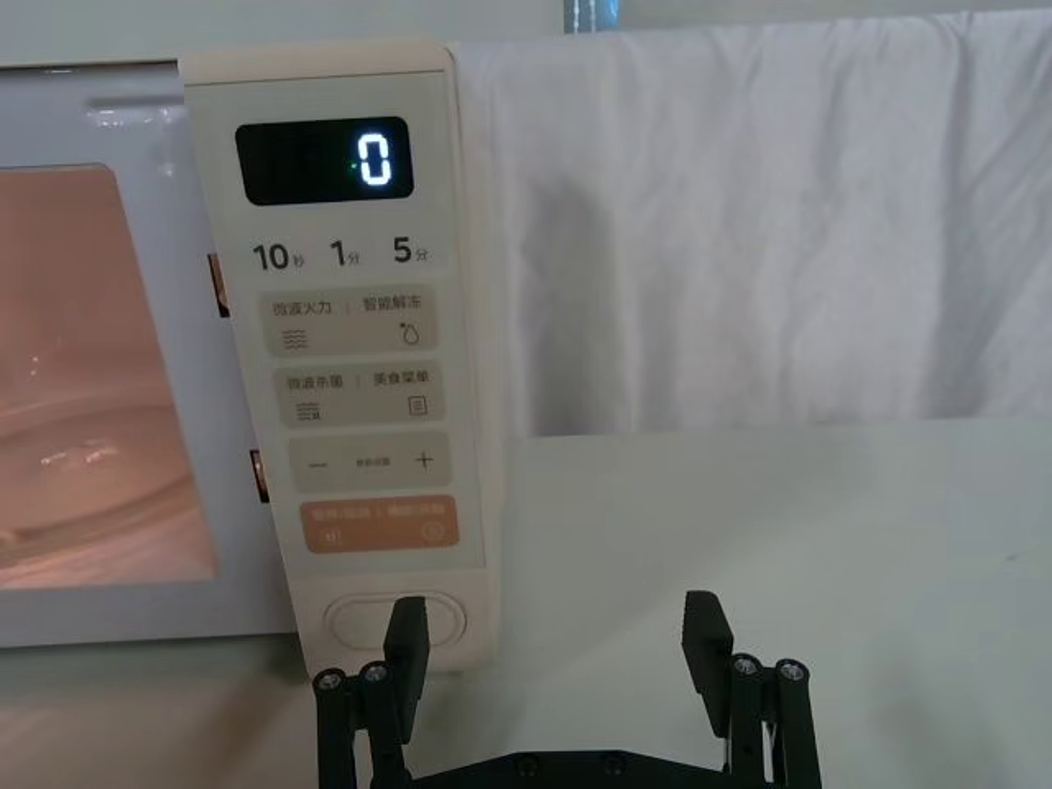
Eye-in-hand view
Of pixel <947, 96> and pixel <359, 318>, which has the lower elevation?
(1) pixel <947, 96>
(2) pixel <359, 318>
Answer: 2
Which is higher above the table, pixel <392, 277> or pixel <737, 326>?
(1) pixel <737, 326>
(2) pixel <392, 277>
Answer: 2
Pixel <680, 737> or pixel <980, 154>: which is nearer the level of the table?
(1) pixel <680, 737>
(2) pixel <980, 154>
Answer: 1
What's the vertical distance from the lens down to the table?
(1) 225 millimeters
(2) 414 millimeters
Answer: 1
